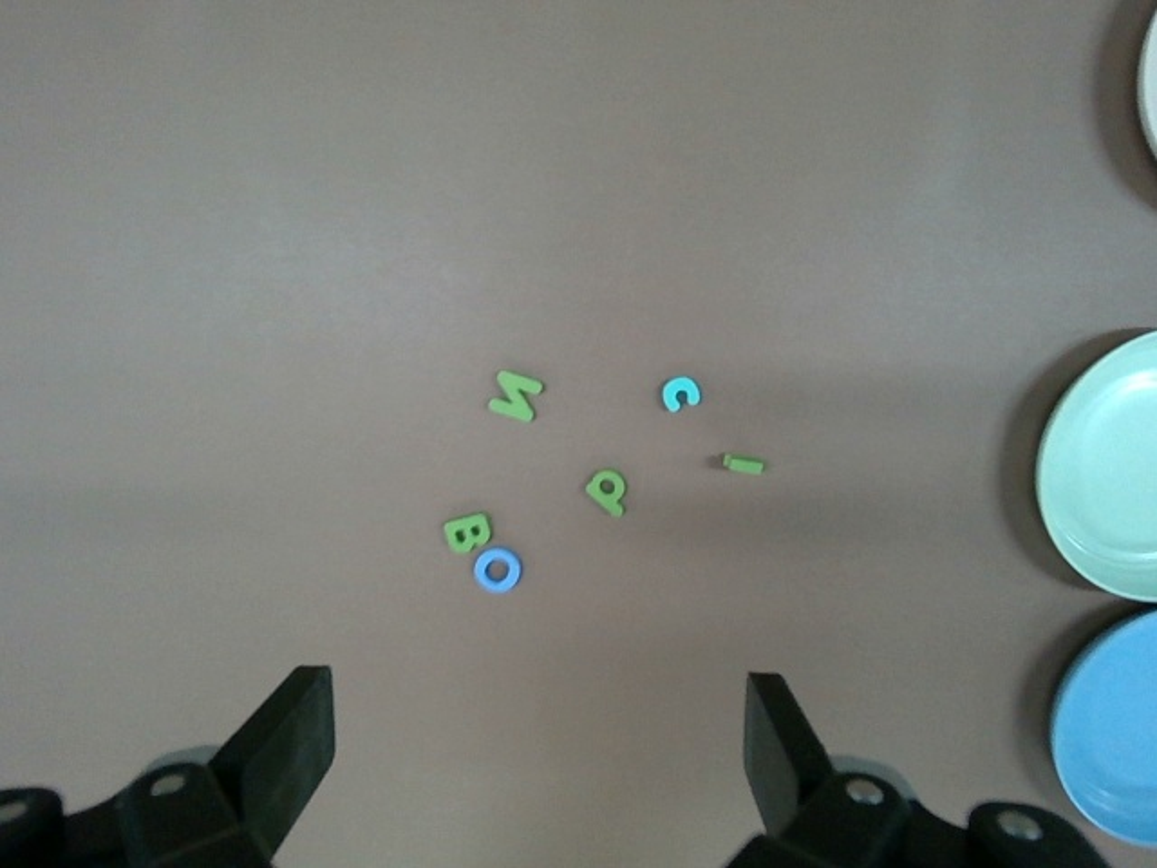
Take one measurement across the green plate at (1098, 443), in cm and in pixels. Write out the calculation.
Physical span ≈ 16.1 cm
Opposite edges: (1096, 364), (1096, 583)
Span in the image = 583 - 364 = 219 px
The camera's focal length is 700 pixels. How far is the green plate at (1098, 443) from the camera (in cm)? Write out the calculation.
Depth = focal length · physical span / span in the image = 700 · 16.1 / 219 = 51.5 cm
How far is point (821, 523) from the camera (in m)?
0.520
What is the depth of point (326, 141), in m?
0.470
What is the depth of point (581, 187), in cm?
47.8
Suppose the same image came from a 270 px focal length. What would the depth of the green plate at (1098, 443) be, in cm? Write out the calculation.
Depth = focal length · physical span / span in the image = 270 · 16.1 / 219 = 19.8 cm
